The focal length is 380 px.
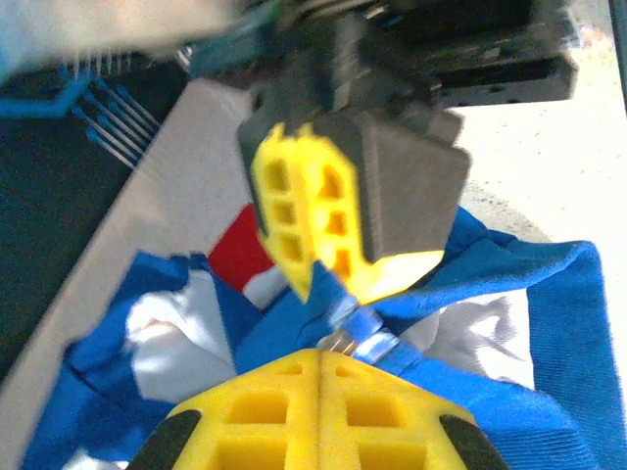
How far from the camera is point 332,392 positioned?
2.78 inches

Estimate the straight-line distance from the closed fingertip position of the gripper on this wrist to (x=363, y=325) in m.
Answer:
0.018

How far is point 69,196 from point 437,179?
686 mm

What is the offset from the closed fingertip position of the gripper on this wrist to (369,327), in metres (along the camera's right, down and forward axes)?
(0.014, -0.009, 0.010)

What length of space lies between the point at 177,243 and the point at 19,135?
1.068 ft

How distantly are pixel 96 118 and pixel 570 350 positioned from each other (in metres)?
0.753

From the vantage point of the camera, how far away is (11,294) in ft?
1.843

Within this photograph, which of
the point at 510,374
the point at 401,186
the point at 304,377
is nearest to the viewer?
the point at 304,377

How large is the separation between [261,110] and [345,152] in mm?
35

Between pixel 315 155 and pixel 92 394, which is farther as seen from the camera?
pixel 92 394

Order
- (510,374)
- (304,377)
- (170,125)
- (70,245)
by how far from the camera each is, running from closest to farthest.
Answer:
1. (304,377)
2. (510,374)
3. (70,245)
4. (170,125)

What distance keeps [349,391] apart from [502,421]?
11.0 centimetres

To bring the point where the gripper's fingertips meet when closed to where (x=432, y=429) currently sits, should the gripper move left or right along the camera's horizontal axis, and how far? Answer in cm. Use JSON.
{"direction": "right", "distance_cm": 1.8}

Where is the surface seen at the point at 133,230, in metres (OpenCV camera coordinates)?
(-0.274, -0.006, 0.579)

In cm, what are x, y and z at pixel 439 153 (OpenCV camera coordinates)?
(3.5, -2.3, 10.6)

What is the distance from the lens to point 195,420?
6.2 centimetres

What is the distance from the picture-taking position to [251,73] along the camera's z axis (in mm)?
118

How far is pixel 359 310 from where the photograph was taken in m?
0.104

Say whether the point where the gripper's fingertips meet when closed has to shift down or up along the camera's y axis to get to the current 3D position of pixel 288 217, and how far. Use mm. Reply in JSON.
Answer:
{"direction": "up", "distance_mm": 39}

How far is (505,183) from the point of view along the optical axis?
1.017 ft

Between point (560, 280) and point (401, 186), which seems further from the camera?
point (560, 280)

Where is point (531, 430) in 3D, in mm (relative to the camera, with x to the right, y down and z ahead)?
(90, 81, 156)

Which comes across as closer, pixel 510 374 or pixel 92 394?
pixel 510 374

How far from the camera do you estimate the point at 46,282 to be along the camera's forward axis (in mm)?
600

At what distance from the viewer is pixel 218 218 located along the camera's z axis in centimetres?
48.3

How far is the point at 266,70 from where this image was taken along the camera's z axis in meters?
0.113

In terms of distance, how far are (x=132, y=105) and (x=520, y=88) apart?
2.530ft
